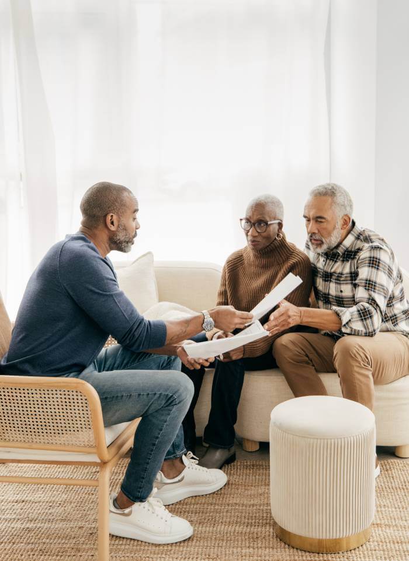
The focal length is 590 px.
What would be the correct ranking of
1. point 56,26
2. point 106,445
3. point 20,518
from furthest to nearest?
point 56,26 > point 20,518 > point 106,445

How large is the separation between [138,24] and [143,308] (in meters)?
1.86

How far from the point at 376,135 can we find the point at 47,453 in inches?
112

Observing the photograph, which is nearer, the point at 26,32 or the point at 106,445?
the point at 106,445

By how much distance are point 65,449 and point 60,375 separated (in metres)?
0.24

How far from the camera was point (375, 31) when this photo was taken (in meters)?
3.45

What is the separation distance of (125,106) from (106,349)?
1.97 m

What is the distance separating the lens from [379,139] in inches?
143

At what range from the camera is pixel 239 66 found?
3580 mm

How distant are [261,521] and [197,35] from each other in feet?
9.23

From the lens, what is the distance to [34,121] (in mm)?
3764

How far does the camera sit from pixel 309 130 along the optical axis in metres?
3.57

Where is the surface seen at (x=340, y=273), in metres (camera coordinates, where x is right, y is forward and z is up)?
(0.57, 2.47, 0.03)

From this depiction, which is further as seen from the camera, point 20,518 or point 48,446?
point 20,518

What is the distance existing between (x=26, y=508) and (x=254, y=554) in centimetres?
88

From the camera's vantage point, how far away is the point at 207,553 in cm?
186

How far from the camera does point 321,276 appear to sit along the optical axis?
2561 mm

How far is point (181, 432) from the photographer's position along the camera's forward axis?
225 cm

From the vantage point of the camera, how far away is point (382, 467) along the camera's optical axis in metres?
2.41

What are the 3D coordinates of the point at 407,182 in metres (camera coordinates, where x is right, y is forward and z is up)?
(1.26, 3.64, 0.61)

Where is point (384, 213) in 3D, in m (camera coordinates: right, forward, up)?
(1.14, 3.71, 0.43)

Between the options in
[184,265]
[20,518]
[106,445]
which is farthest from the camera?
[184,265]
